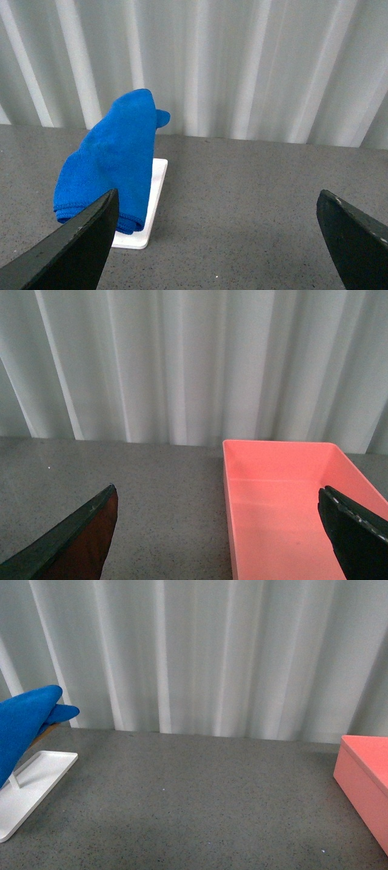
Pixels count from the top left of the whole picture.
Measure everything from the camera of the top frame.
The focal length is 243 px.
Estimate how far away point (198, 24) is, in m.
0.542
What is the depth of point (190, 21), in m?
0.548
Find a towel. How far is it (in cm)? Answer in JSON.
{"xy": [112, 163], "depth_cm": 33.1}
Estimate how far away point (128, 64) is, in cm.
61.5
